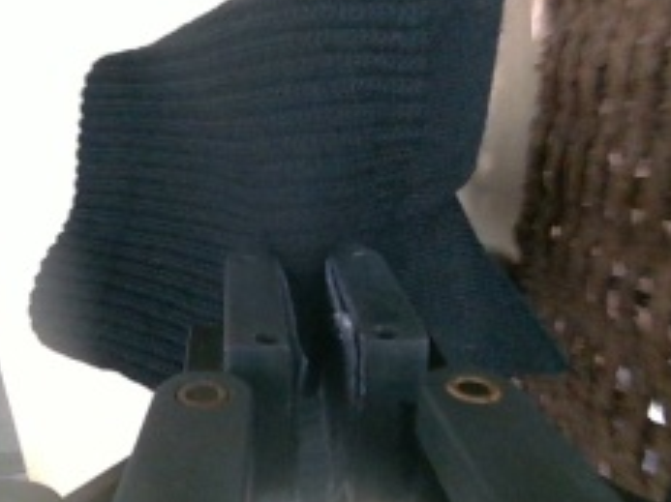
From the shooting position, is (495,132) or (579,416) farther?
(495,132)

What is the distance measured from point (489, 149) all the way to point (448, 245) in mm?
74

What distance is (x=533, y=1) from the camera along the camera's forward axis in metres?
0.20

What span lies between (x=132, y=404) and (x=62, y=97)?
11.3 cm

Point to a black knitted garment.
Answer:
(283, 155)

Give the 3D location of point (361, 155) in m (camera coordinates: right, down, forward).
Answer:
(0.005, -0.019, 0.128)

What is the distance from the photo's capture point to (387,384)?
7.8cm

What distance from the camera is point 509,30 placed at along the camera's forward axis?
0.647 feet

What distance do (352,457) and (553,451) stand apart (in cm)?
2.6

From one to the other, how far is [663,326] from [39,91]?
18.5cm

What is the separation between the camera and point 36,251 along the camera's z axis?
20.9 centimetres

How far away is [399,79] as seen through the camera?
0.12 metres

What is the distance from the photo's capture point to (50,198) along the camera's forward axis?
0.20 metres

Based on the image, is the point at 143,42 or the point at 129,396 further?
the point at 129,396

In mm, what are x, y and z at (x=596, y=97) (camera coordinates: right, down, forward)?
(63, -38, 166)

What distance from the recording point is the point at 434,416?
7.0 centimetres

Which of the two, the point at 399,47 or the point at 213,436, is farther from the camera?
the point at 399,47

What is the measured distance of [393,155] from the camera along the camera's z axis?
13.1cm
